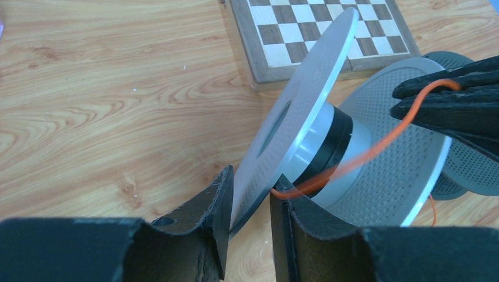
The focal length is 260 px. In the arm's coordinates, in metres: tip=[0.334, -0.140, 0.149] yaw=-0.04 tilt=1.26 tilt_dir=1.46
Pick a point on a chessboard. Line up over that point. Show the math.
Chessboard: pixel (279, 26)
Where the gripper would land: (251, 173)
Error right in the image ≈ 0.059 m
Error up in the image ≈ 0.231 m
Image right, in the arm's axes = (cos(yaw), sin(yaw)) = (cos(-0.04), sin(-0.04)) = (0.999, -0.040)
Image up, in the arm's axes = (-sin(yaw), cos(yaw)) = (0.040, 0.999)
Move = error right · image right + error up · image up = 0.059 · (0.999, -0.040) + 0.231 · (0.040, 0.999) = (0.068, 0.228) m
Target = tip + move = (0.334, -0.140) + (0.068, 0.228) = (0.402, 0.088) m
Distance to move = √(0.068² + 0.228²) = 0.238 m
Lined up already (within 0.02 m)? 0.238 ≥ 0.02, so no
